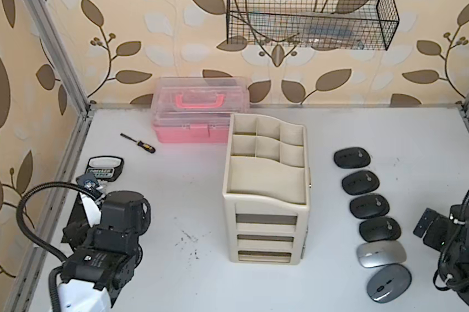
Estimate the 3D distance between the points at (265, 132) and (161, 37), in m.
0.440
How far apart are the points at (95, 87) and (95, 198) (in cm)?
64.6
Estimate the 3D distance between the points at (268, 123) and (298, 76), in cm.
40.4
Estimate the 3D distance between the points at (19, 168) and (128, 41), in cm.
42.4
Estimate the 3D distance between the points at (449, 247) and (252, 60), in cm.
69.6
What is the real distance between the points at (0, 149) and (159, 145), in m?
0.385
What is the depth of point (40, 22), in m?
1.018
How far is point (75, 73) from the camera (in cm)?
118.3
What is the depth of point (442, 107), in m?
1.250
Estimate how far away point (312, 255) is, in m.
0.931
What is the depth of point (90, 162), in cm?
108.6
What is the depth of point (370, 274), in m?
0.896
